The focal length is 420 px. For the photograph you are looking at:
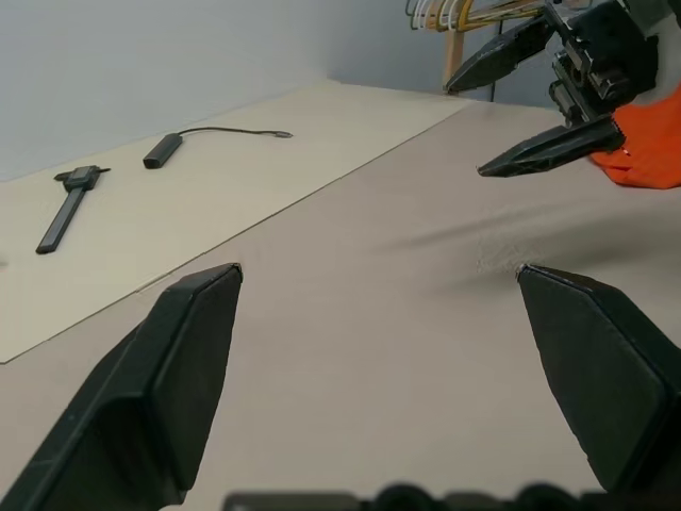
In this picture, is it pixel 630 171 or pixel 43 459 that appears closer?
pixel 43 459

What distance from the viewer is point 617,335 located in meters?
0.07

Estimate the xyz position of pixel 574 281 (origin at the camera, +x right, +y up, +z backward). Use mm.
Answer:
(47, -5, -84)

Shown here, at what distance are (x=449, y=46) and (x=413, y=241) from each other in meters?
0.58

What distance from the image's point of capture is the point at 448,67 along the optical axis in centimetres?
79.7

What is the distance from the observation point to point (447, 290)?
304mm

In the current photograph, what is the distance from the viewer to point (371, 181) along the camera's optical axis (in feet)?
1.59

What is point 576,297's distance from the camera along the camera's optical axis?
80 millimetres

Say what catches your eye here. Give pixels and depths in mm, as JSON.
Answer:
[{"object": "shorts", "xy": [646, 160], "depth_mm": 465}]

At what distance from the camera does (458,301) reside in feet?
0.96

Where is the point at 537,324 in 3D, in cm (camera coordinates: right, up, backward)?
(4.6, -1.5, -9.7)

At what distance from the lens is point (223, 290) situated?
8.9cm

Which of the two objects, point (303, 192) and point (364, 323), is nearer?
point (364, 323)

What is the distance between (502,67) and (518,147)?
55mm

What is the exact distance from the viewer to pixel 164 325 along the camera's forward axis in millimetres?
70

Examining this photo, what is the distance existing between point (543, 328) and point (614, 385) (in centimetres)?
2.6

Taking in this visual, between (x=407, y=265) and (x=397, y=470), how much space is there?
0.17 m

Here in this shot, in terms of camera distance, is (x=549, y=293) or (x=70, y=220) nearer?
(x=549, y=293)
